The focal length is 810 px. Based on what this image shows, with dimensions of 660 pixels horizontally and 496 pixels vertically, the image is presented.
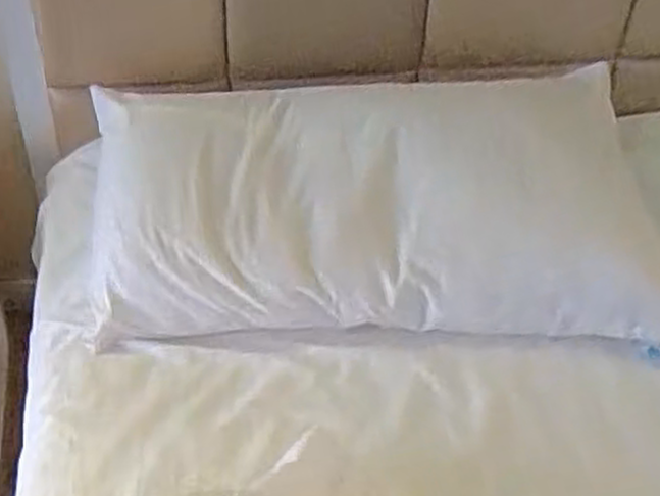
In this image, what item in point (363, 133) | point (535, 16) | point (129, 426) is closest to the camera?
point (129, 426)

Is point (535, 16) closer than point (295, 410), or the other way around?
point (295, 410)

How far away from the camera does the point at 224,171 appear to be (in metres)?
1.165

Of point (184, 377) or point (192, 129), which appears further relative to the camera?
point (192, 129)

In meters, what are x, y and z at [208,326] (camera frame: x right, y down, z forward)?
(-0.161, 0.102, 1.072)

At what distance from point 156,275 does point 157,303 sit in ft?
0.148

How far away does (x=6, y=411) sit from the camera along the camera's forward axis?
153.7 cm

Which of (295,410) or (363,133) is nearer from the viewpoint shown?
(295,410)

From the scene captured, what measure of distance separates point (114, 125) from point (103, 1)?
0.267 meters

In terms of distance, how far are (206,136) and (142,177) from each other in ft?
0.385

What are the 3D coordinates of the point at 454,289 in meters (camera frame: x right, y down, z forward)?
(0.154, 0.049, 1.129)

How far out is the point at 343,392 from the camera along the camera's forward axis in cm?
103.3

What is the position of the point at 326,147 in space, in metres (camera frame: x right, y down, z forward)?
(-0.007, -0.143, 1.155)

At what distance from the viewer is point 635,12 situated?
1.404 metres

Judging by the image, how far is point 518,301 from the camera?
3.788 ft

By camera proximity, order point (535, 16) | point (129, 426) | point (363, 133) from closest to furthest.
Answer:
1. point (129, 426)
2. point (363, 133)
3. point (535, 16)

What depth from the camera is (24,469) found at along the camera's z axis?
3.094ft

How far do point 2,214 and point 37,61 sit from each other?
374 mm

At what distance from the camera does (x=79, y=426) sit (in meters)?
0.991

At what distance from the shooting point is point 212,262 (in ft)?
3.305

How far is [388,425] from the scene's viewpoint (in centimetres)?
99.7

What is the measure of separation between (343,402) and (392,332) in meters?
0.126

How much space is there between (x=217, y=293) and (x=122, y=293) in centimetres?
13.4
